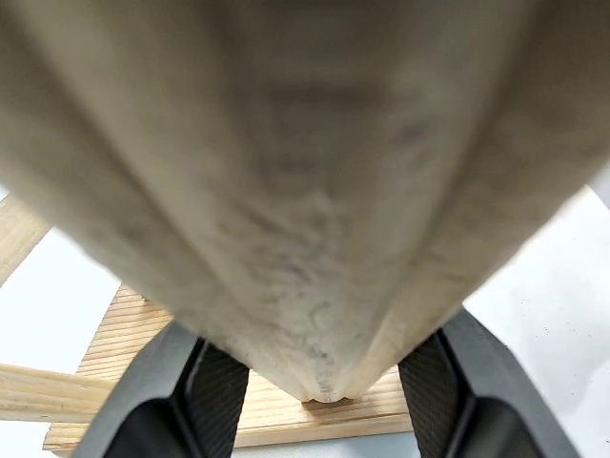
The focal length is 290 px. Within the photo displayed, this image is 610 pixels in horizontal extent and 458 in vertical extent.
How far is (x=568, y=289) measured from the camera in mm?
208

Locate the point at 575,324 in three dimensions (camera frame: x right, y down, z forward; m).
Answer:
(0.174, 0.051, 0.192)

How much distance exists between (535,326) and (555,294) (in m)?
0.03

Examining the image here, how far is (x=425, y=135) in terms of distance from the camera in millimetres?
36

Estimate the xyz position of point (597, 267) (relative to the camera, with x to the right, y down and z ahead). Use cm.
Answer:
(21.3, 1.5, 21.6)

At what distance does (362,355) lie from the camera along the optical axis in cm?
7.0

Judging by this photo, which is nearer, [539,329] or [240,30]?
[240,30]

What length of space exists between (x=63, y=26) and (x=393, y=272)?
5.3cm

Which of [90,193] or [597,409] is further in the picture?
[597,409]

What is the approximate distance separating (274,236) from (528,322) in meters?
0.22

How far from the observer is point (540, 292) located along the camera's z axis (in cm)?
21.1

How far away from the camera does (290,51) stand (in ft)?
0.10

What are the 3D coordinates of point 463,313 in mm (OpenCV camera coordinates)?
(34, 15, 66)

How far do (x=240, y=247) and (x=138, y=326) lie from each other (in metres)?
0.17

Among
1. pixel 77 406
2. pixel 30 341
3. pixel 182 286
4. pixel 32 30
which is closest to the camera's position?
pixel 32 30

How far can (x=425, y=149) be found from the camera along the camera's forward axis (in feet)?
0.12

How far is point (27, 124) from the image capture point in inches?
1.37

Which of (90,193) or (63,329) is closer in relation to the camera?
(90,193)

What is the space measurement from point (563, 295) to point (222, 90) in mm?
261

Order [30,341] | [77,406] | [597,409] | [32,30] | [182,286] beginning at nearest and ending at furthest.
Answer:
[32,30] < [182,286] < [77,406] < [597,409] < [30,341]

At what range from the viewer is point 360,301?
0.06 metres

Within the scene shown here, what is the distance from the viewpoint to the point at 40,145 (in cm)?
3.6

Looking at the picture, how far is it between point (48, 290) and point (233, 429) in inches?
13.21
